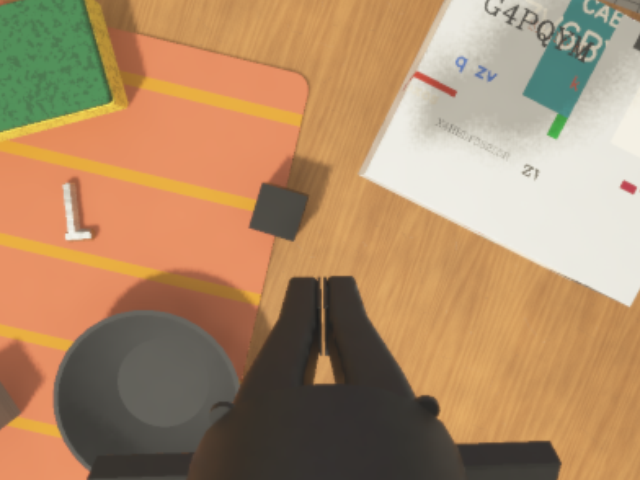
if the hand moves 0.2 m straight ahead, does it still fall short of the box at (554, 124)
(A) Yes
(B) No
(B)

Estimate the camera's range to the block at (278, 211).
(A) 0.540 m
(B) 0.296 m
(B)

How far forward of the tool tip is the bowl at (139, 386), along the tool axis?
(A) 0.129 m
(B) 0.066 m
(A)

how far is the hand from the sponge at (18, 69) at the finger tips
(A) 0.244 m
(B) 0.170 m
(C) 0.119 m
(A)

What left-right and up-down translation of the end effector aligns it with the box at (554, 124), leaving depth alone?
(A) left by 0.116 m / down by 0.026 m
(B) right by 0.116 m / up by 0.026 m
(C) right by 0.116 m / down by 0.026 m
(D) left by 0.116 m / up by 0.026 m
(B)

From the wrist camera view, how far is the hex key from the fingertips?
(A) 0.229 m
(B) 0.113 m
(A)

